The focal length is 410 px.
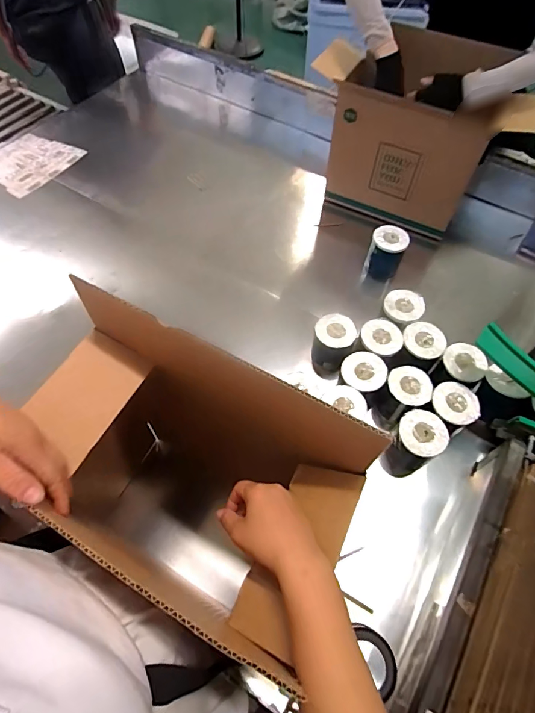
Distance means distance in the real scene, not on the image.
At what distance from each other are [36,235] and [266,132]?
3.084ft

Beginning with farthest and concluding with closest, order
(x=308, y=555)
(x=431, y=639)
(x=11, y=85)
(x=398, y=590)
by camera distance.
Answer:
(x=11, y=85), (x=398, y=590), (x=431, y=639), (x=308, y=555)

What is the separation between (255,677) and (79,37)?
2.15 m

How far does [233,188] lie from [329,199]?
31.0cm

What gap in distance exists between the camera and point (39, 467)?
36.3 centimetres

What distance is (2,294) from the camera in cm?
123.9

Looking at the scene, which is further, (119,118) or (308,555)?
(119,118)

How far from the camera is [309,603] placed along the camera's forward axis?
13.66 inches

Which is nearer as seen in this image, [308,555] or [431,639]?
[308,555]

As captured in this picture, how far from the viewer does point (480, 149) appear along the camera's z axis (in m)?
0.95

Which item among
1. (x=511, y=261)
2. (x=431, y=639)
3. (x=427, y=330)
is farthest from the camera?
(x=511, y=261)

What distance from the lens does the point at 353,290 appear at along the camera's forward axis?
3.927 feet

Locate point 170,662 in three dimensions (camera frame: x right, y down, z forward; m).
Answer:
(-0.093, 0.295, 0.393)

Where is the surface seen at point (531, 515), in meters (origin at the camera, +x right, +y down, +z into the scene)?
(0.397, 0.239, 0.613)

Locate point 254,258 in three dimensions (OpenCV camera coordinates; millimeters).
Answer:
(-36, -274, 1144)

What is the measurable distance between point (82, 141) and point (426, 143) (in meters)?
1.23

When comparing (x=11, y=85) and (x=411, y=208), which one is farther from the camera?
(x=11, y=85)

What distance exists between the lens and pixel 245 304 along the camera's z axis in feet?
3.86

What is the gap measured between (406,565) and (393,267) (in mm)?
722

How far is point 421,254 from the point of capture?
1.18 meters

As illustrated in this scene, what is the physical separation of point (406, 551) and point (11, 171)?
160.0cm

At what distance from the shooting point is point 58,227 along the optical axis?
1283 millimetres

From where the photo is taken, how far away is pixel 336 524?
16.95 inches
